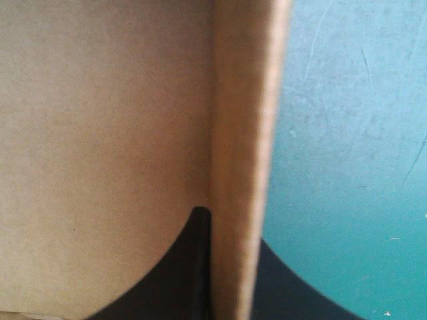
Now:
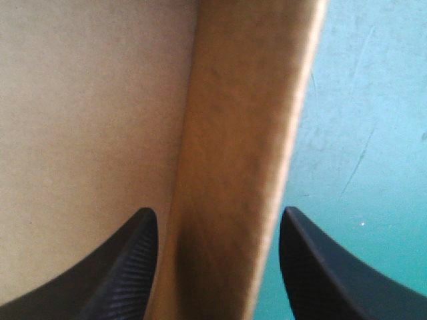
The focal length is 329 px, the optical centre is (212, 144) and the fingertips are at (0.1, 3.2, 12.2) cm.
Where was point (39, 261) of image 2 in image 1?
[85, 265]
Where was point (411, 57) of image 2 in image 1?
out of view
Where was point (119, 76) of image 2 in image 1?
[142, 79]
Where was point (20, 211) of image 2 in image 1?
[63, 218]
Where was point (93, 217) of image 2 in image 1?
[132, 221]
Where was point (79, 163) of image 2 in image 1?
[113, 169]
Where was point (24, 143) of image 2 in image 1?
[60, 153]
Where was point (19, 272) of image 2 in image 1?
[68, 276]
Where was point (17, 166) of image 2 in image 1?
[56, 176]
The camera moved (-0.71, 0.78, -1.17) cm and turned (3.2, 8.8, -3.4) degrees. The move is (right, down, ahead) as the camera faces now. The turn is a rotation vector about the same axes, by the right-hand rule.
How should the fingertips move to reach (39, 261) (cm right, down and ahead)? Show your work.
Match in image 1: (85, 265)
Lens distortion: small
Without the rotation = (85, 265) rotated by (-3.2, -8.8, 3.4) degrees = (10, 287)
Shift in x = 10 - 39 = -29 px
Pixels from centre = 10 - 212 = -202 px
Depth = (focal length * move right - pixels from centre * move ahead) / shift = (329 * (-0.71) - (-202) * (-1.17)) / (-29) = (-233.59 - 236.34) / (-29) = -469.93 / (-29) = 16.2 cm
Right of the camera = (x - centre x) * depth / focal length = (39 - 212) * 16.2 / 329 = -8.5 cm
Down from the camera = (y - centre y) * depth / focal length = (261 - 144) * 16.2 / 329 = 5.8 cm
From the fingertips = (right, down, depth) - fingertips = (-8.5, 5.8, 16.2) - (0.1, 3.2, 12.2) = (-8.6, 2.6, 4.0) cm
Between the fingers? no
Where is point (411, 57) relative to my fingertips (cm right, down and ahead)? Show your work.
Match in image 1: out of view, so can't triangulate
Depth ≈ 17.1 cm
Right of the camera = (x - centre x) * depth / focal length = (411 - 212) * 17.1 / 329 = 10.3 cm
Down from the camera = (y - centre y) * depth / focal length = (57 - 144) * 17.1 / 329 = -4.5 cm
From the fingertips = (right, down, depth) - fingertips = (10.3, -4.5, 17.1) - (0.1, 3.2, 12.2) = (10.2, -7.7, 4.9) cm
Between the fingers? no
